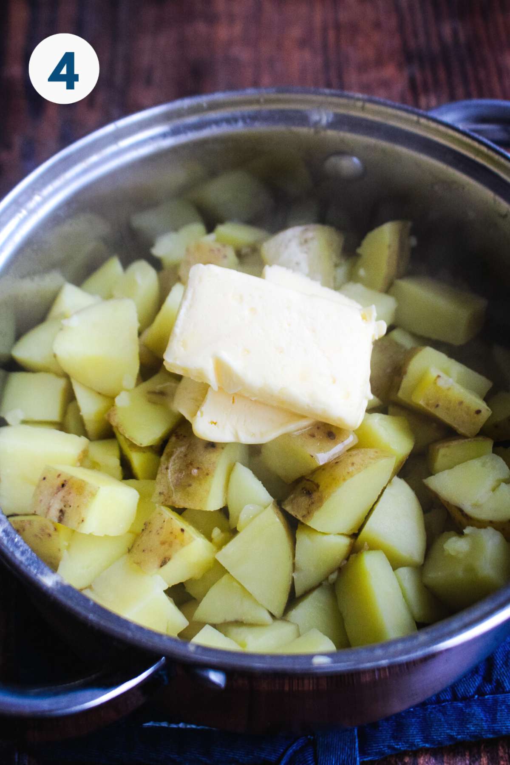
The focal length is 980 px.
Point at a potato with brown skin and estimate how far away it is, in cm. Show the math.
Location: (196, 470)
Endpoints: (154, 501), (240, 443)
Span in pixels = √((240 − 154)² + (501 − 443)²) = 104 px
Actual span ≈ 3.8 cm
Depth = focal length × actual span / span in pixels = 980 × 3.8 / 104 = 35.8 cm
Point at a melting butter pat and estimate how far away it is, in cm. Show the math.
Location: (274, 345)
Endpoints: (179, 311), (368, 378)
Span in pixels = √((368 − 179)² + (378 − 311)²) = 201 px
Actual span ≈ 7.2 cm
Depth = focal length × actual span / span in pixels = 980 × 7.2 / 201 = 35.1 cm
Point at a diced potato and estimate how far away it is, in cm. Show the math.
Location: (262, 559)
Endpoints: (258, 516), (271, 613)
Span in pixels = √((271 − 258)² + (613 − 516)²) = 98 px
Actual span ≈ 3.5 cm
Depth = focal length × actual span / span in pixels = 980 × 3.5 / 98 = 35.0 cm
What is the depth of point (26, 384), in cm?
39.9
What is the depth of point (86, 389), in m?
0.39
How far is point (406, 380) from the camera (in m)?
0.39
